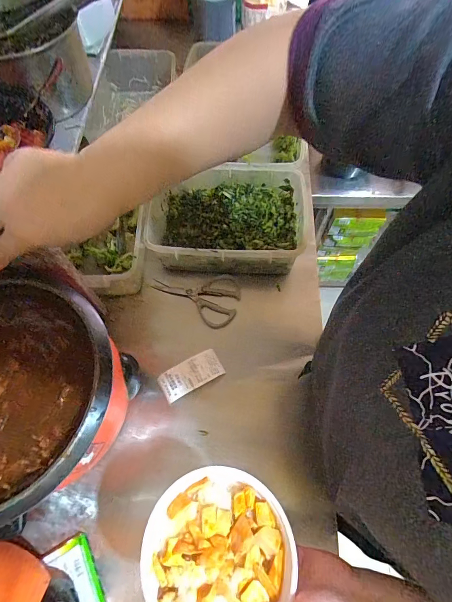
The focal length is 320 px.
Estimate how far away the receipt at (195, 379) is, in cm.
61.1
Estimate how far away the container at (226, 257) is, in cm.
71.8
